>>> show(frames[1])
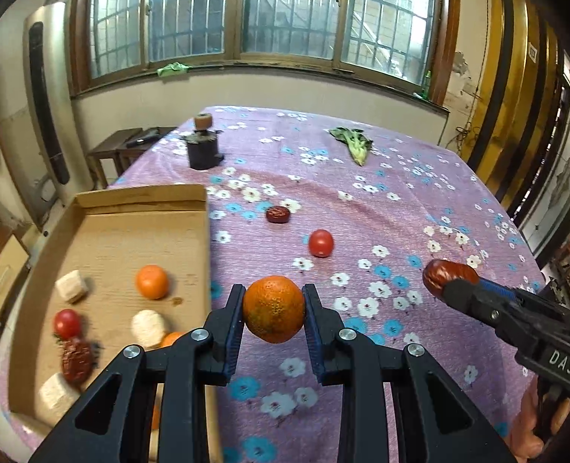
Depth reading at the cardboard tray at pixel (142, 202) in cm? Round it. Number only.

26

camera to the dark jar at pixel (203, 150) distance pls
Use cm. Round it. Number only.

35

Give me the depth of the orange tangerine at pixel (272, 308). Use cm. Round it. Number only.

10

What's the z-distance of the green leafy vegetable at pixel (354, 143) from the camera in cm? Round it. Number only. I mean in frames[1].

48

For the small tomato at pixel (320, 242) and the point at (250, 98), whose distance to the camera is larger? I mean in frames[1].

point at (250, 98)

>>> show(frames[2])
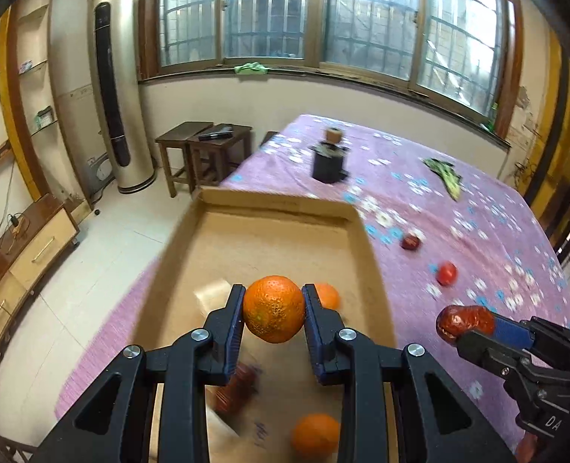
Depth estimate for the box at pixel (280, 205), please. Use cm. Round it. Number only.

28

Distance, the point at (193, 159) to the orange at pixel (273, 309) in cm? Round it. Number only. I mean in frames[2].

141

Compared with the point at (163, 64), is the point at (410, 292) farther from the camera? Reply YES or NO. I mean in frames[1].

NO.

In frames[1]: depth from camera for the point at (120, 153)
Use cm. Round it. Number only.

105

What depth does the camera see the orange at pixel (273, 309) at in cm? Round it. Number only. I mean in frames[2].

10

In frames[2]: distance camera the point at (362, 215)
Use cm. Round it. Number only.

33

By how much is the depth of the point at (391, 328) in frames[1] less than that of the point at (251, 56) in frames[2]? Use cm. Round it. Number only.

106

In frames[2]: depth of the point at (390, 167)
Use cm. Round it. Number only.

47

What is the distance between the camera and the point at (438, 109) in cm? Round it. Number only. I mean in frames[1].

108

